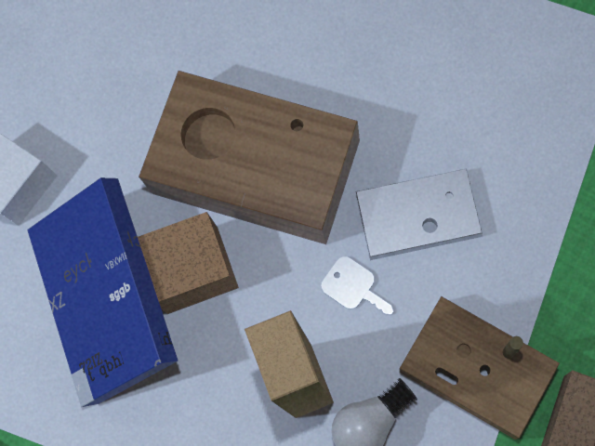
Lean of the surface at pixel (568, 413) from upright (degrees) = 90
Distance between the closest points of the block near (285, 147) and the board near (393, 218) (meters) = 0.008
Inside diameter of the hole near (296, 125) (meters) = 0.008
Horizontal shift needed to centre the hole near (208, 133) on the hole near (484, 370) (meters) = 0.211
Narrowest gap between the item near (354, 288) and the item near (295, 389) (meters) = 0.030
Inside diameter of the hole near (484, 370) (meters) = 0.006
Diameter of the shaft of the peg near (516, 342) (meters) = 0.007
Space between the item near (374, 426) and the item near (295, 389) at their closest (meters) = 0.007
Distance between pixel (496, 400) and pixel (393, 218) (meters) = 0.125
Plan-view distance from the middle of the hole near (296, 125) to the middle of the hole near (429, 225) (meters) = 0.095
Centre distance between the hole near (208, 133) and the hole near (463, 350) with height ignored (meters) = 0.195
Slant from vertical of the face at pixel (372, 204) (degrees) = 90
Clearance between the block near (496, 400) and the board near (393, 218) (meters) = 0.034
